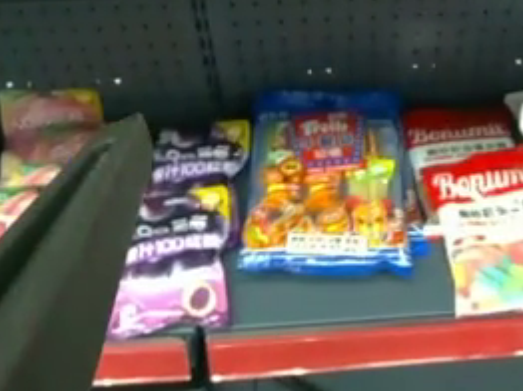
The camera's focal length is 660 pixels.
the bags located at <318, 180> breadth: 15.6 centimetres
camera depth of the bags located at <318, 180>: 66.1 centimetres
